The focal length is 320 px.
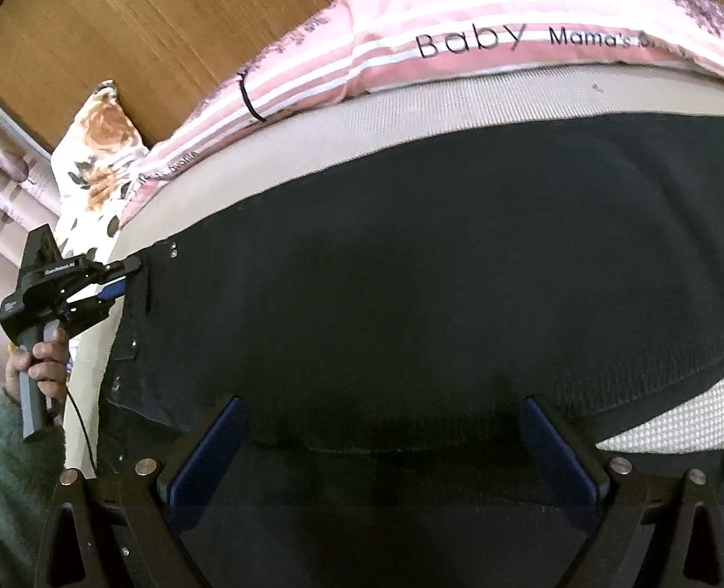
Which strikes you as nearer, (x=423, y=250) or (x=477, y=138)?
(x=423, y=250)

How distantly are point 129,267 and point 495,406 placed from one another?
1.151ft

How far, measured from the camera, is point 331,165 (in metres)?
0.249

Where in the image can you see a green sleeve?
[12, 472]

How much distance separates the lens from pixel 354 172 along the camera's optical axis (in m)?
0.227

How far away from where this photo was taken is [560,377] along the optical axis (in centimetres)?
11.5

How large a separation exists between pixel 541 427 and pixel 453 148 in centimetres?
18.1

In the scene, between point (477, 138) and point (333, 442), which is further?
point (477, 138)

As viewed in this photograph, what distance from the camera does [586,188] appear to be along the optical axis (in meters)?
0.144

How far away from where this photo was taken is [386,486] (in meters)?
0.124

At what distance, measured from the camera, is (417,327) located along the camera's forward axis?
0.152 m

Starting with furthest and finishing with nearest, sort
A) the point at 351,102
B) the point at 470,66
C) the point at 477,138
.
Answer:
1. the point at 351,102
2. the point at 470,66
3. the point at 477,138

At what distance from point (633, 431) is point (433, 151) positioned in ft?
0.669

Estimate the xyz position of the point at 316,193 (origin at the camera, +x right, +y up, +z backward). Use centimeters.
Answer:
(-3.5, 7.5, -23.4)

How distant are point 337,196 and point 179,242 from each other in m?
0.192

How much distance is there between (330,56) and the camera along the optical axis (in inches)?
9.51

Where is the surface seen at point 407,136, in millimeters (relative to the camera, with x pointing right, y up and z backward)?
(33, 121, -227)

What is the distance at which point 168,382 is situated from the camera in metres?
0.208

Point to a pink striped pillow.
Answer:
(490, 26)

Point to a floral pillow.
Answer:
(96, 146)
